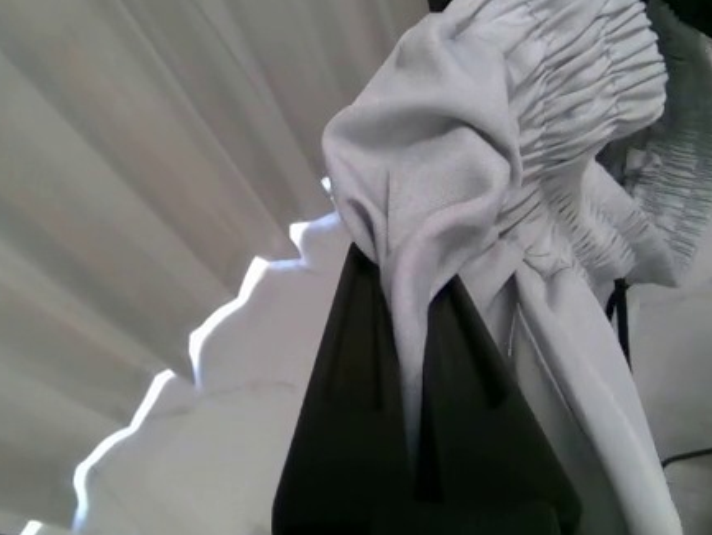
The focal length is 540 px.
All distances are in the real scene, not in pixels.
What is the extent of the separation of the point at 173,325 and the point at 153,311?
3.25 inches

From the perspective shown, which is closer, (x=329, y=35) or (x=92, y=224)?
(x=92, y=224)

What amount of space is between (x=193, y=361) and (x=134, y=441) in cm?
23.8

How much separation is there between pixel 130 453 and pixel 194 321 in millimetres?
352

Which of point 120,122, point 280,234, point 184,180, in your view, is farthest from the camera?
point 280,234

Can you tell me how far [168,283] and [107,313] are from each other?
0.16 metres

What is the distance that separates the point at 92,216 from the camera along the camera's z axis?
3.473 feet

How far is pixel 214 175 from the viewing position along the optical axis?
1.24 meters

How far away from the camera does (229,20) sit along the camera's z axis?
1092mm

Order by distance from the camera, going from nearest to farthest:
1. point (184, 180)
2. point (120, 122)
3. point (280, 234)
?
1. point (120, 122)
2. point (184, 180)
3. point (280, 234)

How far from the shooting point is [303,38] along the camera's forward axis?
1275 mm

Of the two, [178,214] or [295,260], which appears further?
[295,260]

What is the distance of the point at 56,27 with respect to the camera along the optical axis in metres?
0.88

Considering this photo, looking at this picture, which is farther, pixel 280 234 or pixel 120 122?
pixel 280 234

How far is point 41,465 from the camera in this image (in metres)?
1.18

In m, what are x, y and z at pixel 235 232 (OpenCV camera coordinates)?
(-0.310, -0.089, 1.371)

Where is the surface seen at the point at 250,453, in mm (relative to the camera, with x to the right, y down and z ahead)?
(-237, 417, 1200)

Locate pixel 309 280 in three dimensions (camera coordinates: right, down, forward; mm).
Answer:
(-124, 35, 1438)

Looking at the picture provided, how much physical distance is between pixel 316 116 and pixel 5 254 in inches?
31.25

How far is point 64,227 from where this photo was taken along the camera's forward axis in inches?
40.23

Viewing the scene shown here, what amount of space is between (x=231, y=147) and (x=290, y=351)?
0.51 meters

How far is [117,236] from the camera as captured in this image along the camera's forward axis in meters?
1.12

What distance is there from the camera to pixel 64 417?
3.894 feet
